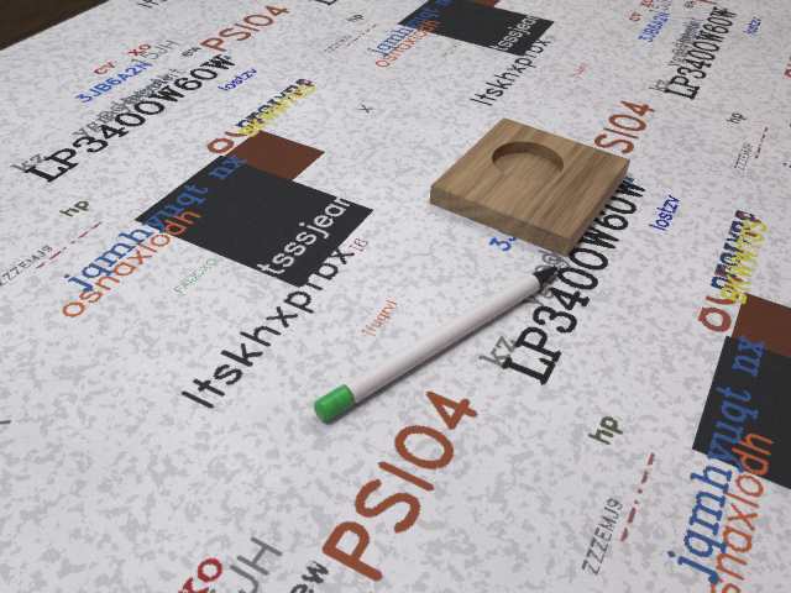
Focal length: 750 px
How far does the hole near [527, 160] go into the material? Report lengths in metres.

0.006

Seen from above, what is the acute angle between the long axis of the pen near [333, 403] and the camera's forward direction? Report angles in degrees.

48

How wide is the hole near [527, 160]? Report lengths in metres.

0.033

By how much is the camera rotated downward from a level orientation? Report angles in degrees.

43

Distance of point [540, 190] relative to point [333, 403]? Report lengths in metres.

0.145

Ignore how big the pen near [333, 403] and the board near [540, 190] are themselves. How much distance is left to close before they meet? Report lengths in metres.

0.009

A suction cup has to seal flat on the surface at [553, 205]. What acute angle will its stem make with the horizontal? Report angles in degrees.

90

